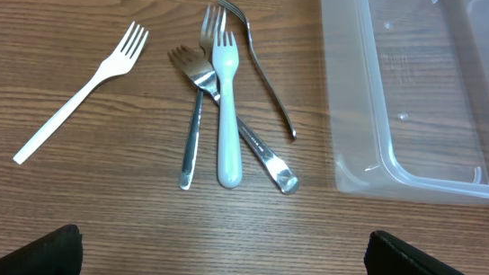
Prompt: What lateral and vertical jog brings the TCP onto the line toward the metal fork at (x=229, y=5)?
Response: Right: 0.005 meters and up: 0.060 meters

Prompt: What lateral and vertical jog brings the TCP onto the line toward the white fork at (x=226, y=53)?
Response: Right: 0.001 meters and up: 0.019 meters

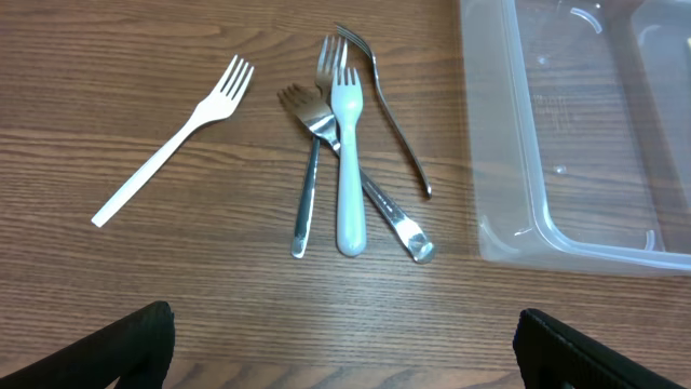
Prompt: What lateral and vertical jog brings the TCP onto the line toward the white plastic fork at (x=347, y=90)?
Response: Right: 0.001 meters and up: 0.023 meters

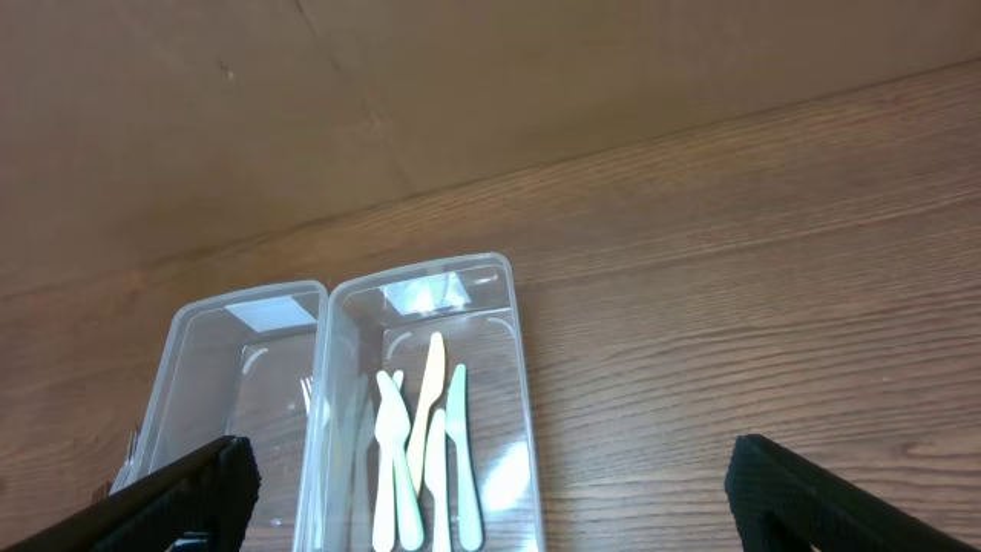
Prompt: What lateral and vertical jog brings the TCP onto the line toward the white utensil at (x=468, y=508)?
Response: Left: 0.018 meters and down: 0.310 meters

